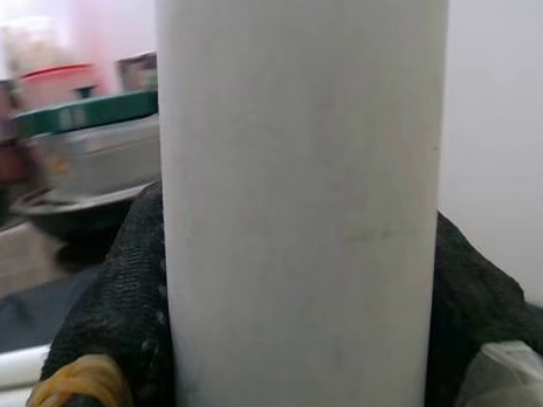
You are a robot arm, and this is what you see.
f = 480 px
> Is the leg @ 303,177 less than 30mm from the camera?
Nope
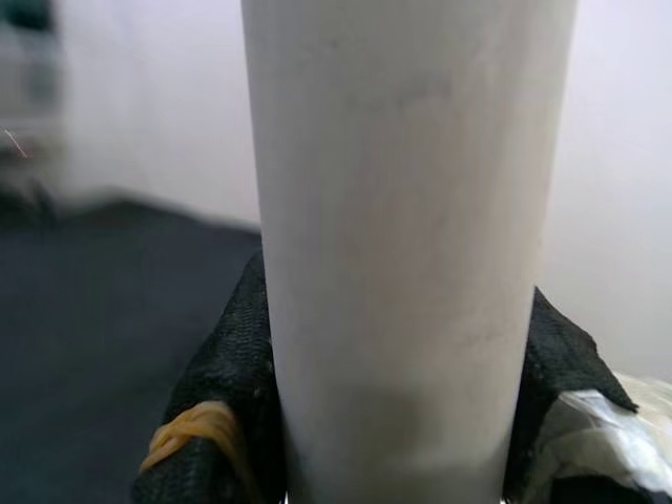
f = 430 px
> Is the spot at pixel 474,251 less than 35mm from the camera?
Nope
